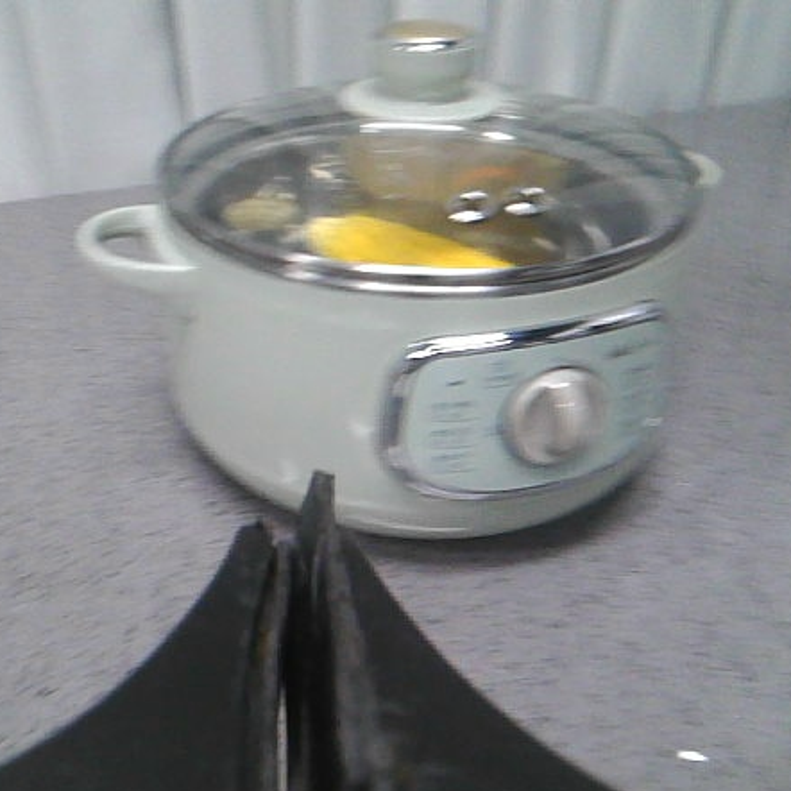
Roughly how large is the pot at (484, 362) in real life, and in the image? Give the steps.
True size ≈ 24.1 cm
Opposite edges: (161, 159), (660, 416)
Size in the image = √((660 − 161)² + (416 − 159)²) = 561 px
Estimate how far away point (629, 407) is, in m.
0.341
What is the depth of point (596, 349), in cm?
31.8
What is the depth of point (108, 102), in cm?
71.5
